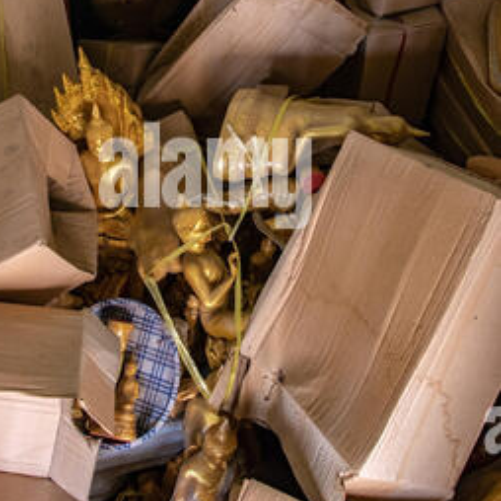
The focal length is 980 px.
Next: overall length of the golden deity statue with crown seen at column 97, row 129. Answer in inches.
13.3 inches
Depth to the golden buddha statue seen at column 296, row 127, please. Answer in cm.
181.6 centimetres
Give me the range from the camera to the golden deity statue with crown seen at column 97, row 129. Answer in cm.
185.5 centimetres
